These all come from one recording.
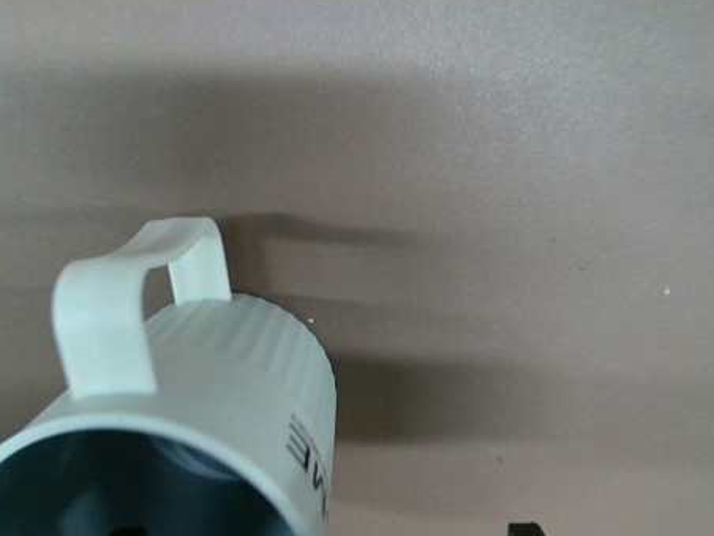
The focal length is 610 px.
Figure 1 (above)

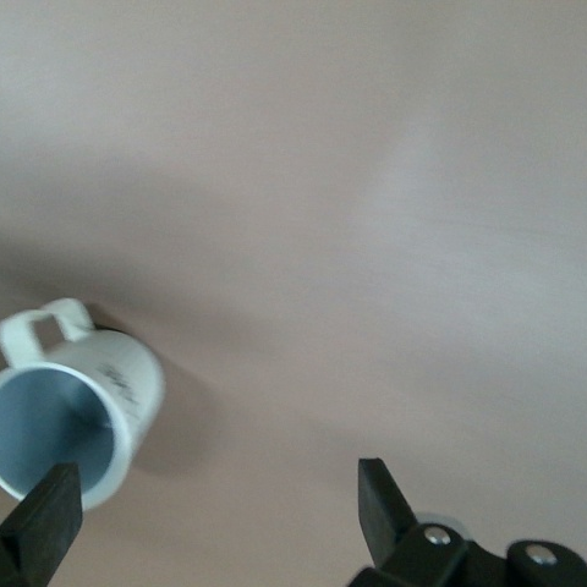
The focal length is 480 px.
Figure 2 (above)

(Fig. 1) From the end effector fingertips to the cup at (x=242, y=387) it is 1.9 inches.
